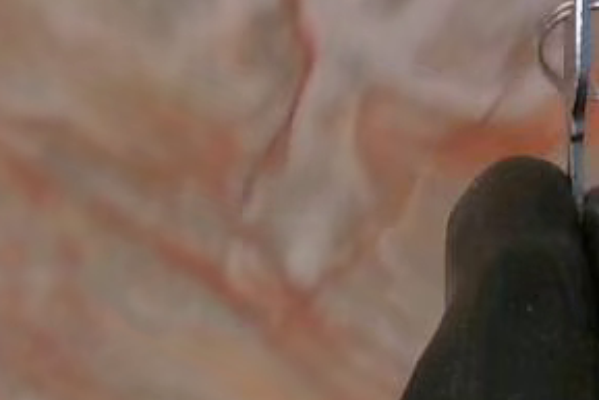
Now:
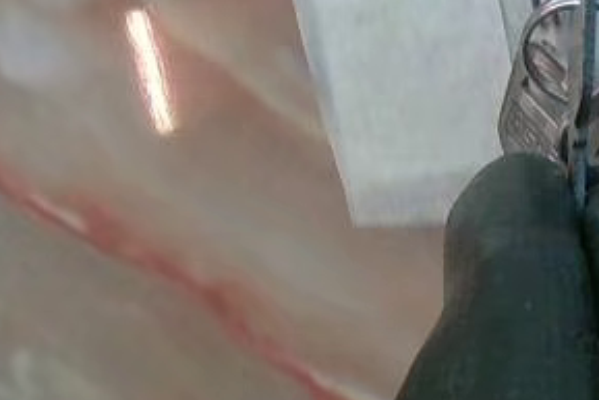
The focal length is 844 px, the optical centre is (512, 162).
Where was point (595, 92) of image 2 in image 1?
moved
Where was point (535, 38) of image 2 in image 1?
moved
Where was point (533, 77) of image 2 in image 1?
moved
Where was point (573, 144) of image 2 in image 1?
moved
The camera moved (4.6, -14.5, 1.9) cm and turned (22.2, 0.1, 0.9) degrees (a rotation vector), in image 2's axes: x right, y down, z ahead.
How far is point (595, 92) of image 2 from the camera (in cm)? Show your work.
Match in image 1: it moved, so can't triangulate
Estimated depth ≈ 11.7 cm
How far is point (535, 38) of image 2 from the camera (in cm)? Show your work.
Match in image 1: it moved, so can't triangulate
Estimated depth ≈ 12.0 cm
